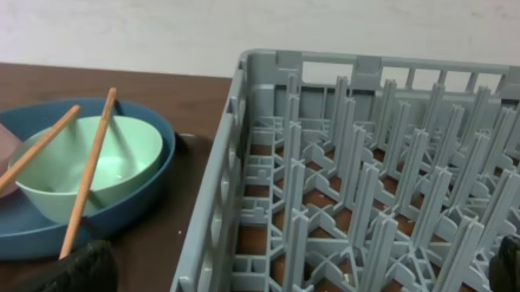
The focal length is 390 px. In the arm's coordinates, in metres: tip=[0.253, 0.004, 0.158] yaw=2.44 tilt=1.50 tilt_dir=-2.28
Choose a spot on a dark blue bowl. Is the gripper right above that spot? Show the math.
Dark blue bowl: pixel (26, 241)
Going straight down, the gripper lands: below the picture
Error right in the picture ≈ -0.176 m
Error up in the picture ≈ 0.122 m
Picture right, in the arm's axes = (cos(yaw), sin(yaw)) = (cos(2.44), sin(2.44)) = (-0.764, 0.645)
Picture up, in the arm's axes = (-sin(yaw), cos(yaw)) = (-0.645, -0.764)
Move = error right * picture right + error up * picture up = -0.176 * (-0.764, 0.645) + 0.122 * (-0.645, -0.764) = (0.056, -0.207) m
Target = tip + move = (0.253, 0.004) + (0.056, -0.207) = (0.309, -0.203) m
Length of the move = sqrt(0.056^2 + (-0.207)^2) = 0.214 m
Lined up (within 0.02 m)? 0.214 >= 0.02, so no
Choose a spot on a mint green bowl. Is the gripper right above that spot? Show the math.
Mint green bowl: pixel (47, 181)
Going straight down, the gripper lands: below the picture
Error right in the picture ≈ -0.217 m
Error up in the picture ≈ 0.211 m
Picture right, in the arm's axes = (cos(yaw), sin(yaw)) = (cos(2.44), sin(2.44)) = (-0.764, 0.645)
Picture up, in the arm's axes = (-sin(yaw), cos(yaw)) = (-0.645, -0.764)
Move = error right * picture right + error up * picture up = -0.217 * (-0.764, 0.645) + 0.211 * (-0.645, -0.764) = (0.030, -0.301) m
Target = tip + move = (0.253, 0.004) + (0.030, -0.301) = (0.283, -0.297) m
Length of the move = sqrt(0.030^2 + (-0.301)^2) = 0.302 m
Lined up (within 0.02 m)? 0.302 >= 0.02, so no
